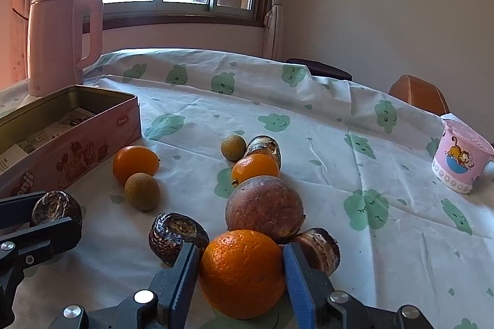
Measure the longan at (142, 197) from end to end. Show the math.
Actual span ≈ 2.8 cm
Opposite edges: (142, 172), (142, 211)
Apparent span = 211 - 172 = 39 px
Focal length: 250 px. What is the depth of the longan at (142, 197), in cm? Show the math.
Depth = focal length * actual span / apparent span = 250 * 2.8 / 39 = 17.9 cm
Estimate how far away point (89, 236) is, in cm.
15.0
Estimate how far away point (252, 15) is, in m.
1.93
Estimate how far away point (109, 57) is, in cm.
44.7
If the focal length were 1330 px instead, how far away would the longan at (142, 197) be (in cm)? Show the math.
Depth = focal length * actual span / apparent span = 1330 * 2.8 / 39 = 95.5 cm
